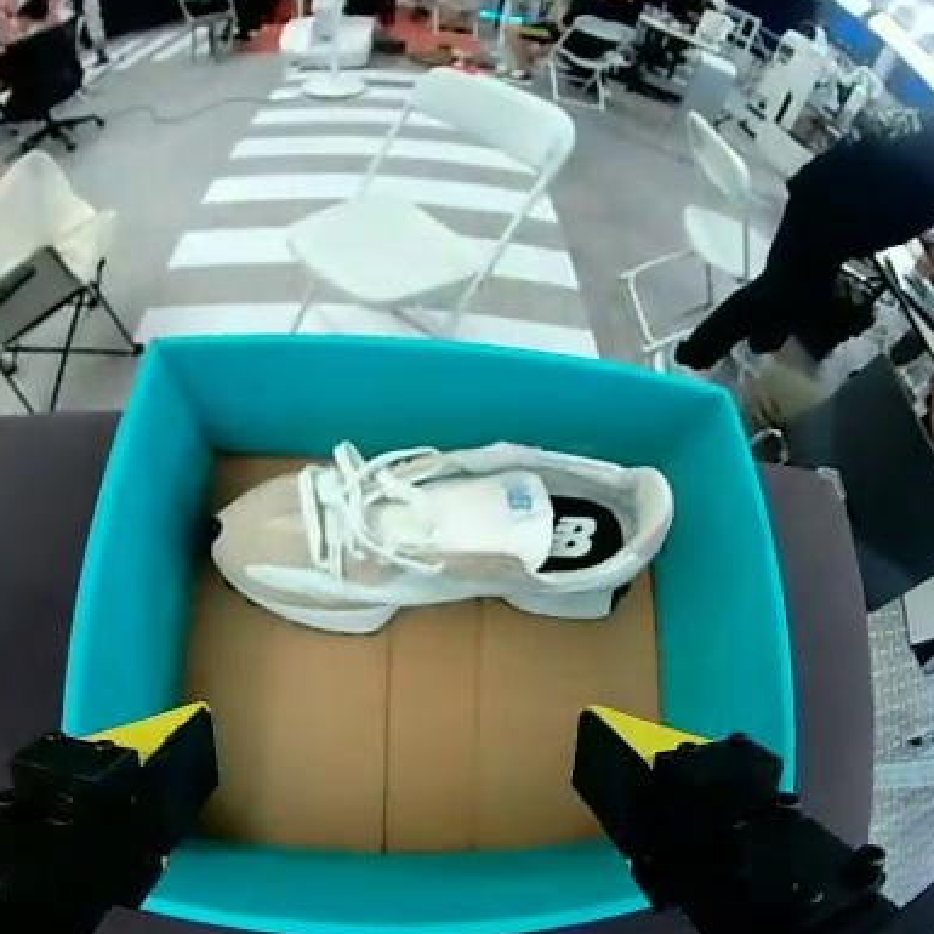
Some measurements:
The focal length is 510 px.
If the image were rotated by 180 degrees, would the shoe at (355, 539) lie to the left or right of the black insole?
(a) left (b) right
b
After mirroring the image left-to-right, would the shoe sit to the right or left of the black insole?
(a) right (b) left
a
